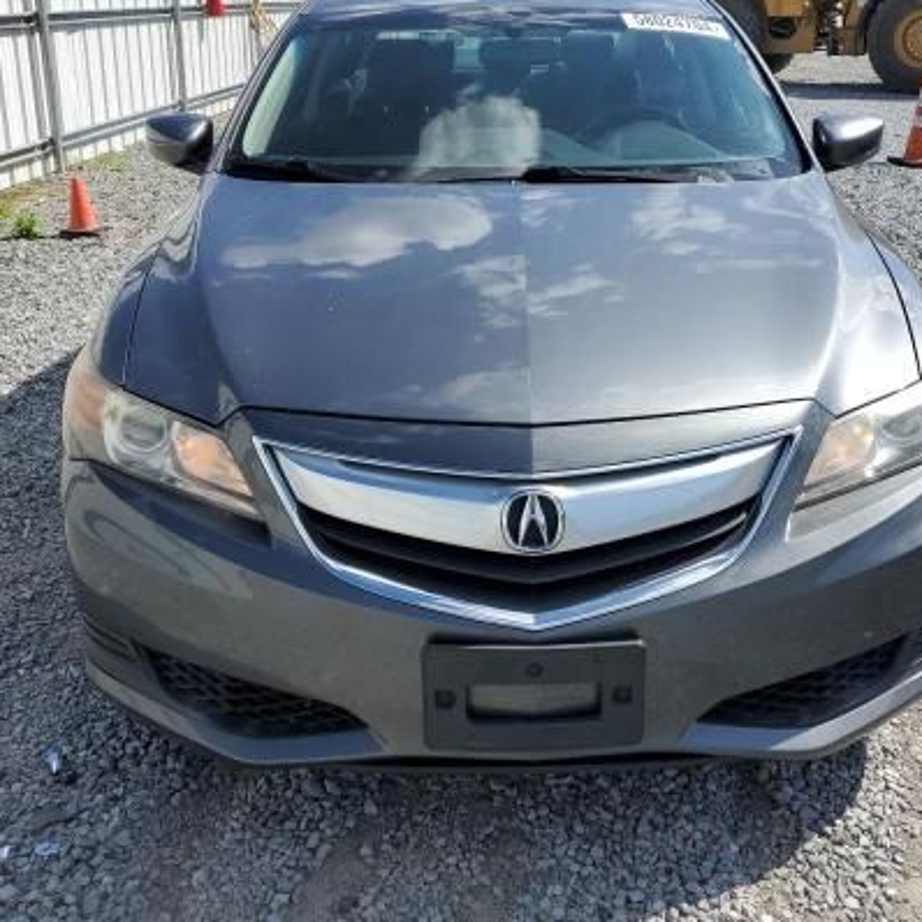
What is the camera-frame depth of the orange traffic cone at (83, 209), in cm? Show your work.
Edges: (78, 174), (71, 238)
True span across the line of sight ≈ 39.7 cm
Apparent span = sqrt((78 - 71)^2 + (238 - 174)^2) = 64 px
Focal length ≈ 1200 px
Distance from the camera = focal length * true span / apparent span = 1200 * 39.7 / 64 = 744.4 cm
